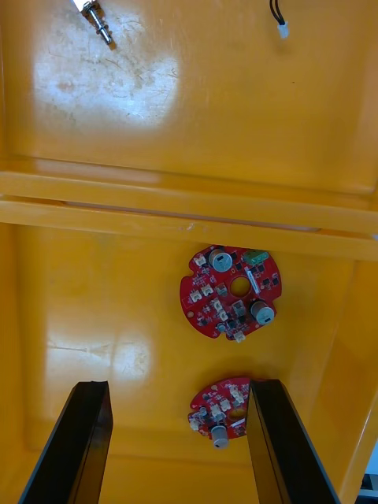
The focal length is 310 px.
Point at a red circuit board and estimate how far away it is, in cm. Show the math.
Location: (200, 310)
Edge pixels: (180, 287), (275, 298)
Size in pixels = sqrt((275 - 180)**2 + (298 - 287)**2) = 96 px
Actual size ~ 8.7 cm
Distance = focal length * actual size / size in pixels = 310 * 8.7 / 96 = 28.1 cm
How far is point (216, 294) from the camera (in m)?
0.27
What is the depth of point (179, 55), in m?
0.22
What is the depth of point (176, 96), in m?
0.23
